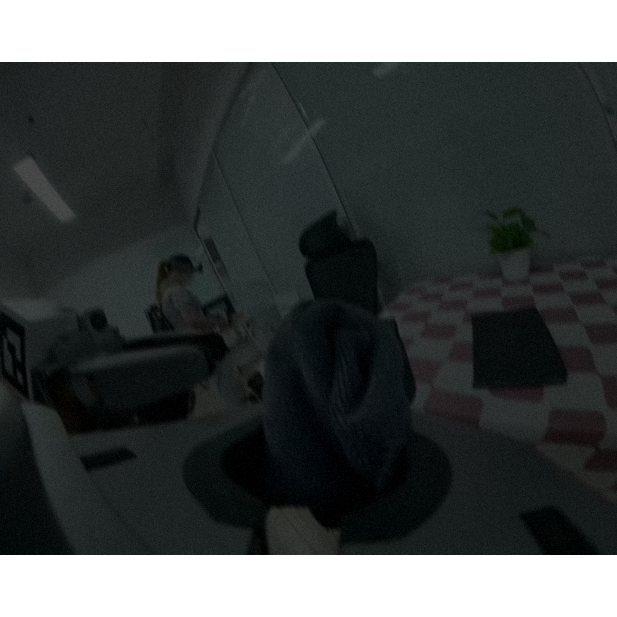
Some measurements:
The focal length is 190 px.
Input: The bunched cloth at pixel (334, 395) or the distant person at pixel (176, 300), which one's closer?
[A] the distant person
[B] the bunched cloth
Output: B
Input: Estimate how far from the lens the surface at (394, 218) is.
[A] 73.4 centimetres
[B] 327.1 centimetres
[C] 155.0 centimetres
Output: A
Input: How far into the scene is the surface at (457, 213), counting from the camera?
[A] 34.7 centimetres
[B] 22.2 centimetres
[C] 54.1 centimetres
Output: C
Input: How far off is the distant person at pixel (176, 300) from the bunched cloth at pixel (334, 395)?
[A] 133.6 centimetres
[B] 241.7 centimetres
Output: A
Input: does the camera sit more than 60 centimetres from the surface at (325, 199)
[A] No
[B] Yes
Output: B
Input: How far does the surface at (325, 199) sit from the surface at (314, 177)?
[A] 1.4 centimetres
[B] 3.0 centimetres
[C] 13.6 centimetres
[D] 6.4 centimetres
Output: C
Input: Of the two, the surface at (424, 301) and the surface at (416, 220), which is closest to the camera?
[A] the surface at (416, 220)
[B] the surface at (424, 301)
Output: B
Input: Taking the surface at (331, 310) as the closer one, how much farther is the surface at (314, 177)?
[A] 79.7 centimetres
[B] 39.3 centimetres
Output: A
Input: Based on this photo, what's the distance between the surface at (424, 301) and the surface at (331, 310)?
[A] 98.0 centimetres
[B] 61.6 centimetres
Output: B
